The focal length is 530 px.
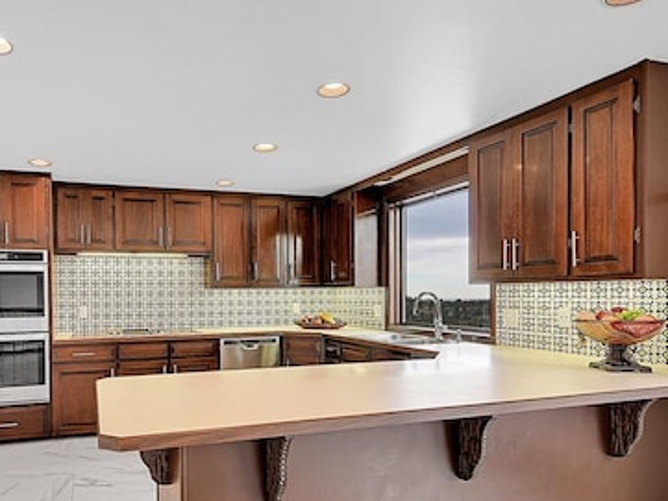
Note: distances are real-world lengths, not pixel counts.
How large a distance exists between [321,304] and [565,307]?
2926 mm

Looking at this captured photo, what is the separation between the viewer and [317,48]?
2.20 m

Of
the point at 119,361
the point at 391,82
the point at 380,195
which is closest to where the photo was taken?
the point at 391,82

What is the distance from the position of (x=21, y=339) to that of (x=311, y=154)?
2707mm

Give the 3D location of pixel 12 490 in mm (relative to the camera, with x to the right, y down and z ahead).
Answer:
(-2003, 1501, 2869)

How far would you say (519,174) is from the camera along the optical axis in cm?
319

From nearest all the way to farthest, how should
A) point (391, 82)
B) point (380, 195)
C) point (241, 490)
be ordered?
1. point (241, 490)
2. point (391, 82)
3. point (380, 195)

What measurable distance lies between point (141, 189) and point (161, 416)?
3.59 m

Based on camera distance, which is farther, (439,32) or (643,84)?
(643,84)

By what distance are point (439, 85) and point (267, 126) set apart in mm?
989

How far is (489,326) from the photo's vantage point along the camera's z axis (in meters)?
4.03

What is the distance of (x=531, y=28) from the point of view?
2.18 m

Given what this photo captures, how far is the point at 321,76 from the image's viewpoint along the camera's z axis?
8.17 feet

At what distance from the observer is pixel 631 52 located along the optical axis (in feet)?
8.22

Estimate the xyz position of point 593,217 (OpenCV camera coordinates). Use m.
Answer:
(1.18, -0.14, 2.79)

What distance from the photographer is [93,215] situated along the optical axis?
14.5 feet

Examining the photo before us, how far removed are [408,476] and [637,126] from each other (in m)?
1.82

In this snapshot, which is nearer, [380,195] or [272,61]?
[272,61]

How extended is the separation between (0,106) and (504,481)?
9.79 feet

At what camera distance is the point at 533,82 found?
2.73m

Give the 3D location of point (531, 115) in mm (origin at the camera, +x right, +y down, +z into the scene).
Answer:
(996, -691, 3103)

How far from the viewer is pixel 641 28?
2.29 meters
